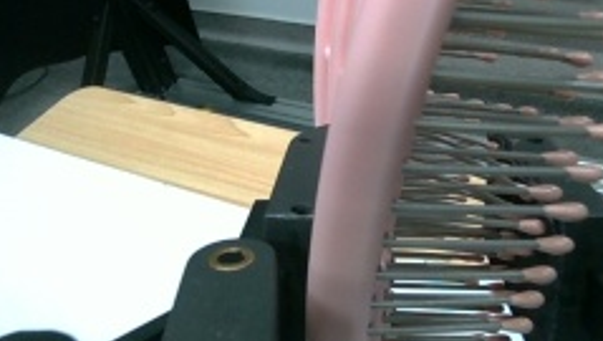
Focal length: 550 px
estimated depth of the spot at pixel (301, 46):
164.2 centimeters
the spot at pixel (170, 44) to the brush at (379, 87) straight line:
157.5 centimeters
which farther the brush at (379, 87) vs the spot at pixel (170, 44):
The spot at pixel (170, 44)
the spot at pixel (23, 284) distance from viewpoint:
37.7 centimeters
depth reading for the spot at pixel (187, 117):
50.4 centimeters
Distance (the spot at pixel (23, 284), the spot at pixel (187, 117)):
19.0 centimeters
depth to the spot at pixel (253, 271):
7.1 centimeters
